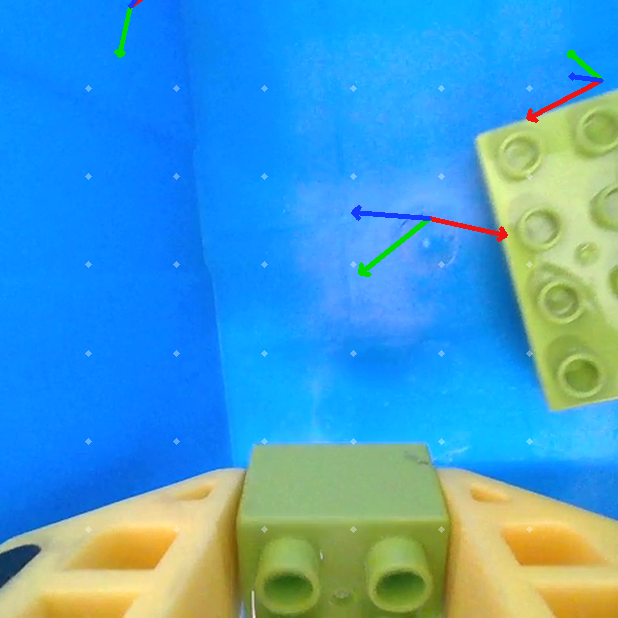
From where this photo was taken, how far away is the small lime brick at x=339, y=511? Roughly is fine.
7 centimetres.
